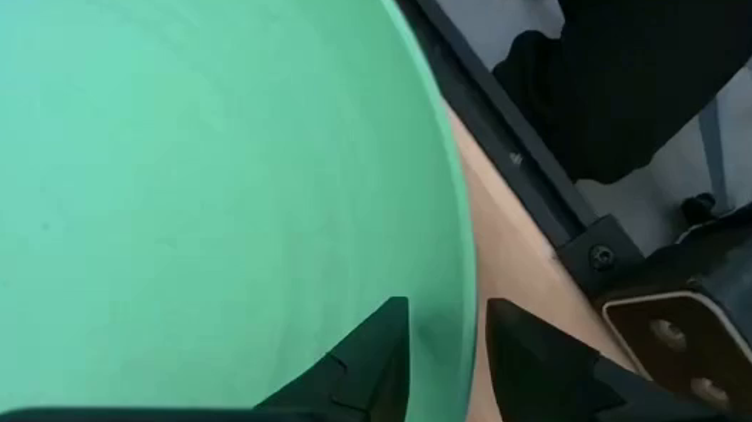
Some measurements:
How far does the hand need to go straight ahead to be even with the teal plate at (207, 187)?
about 47 mm
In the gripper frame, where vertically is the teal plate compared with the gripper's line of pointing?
22 mm up
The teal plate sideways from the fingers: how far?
74 mm left
